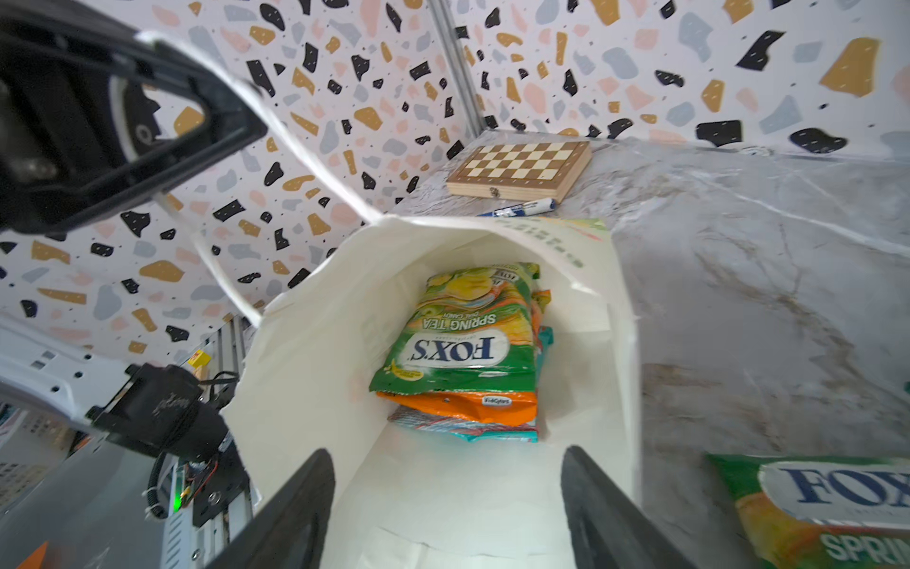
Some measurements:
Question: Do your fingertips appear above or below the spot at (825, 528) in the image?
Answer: Above.

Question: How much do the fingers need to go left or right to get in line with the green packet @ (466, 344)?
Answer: 0.5in to the right.

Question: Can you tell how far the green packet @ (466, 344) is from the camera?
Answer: Approximately 11.0in.

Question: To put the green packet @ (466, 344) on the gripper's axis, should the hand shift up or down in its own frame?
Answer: Down.

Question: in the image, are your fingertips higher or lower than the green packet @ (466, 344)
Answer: Lower.

